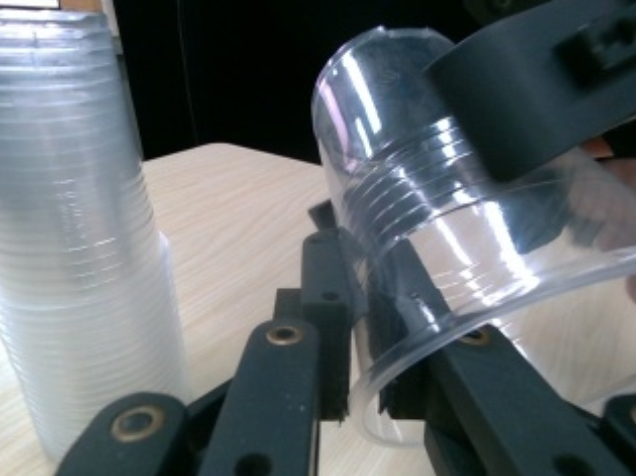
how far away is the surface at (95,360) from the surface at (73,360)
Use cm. Estimated: 0.8 centimeters.
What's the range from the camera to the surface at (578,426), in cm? 5.2 centimeters.
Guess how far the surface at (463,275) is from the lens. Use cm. About 7.1 centimeters from the camera.
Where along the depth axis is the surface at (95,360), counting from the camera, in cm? Depth: 16.8 centimeters.
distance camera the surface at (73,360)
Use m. The depth is 0.165 meters.
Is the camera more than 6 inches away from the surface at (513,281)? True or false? false
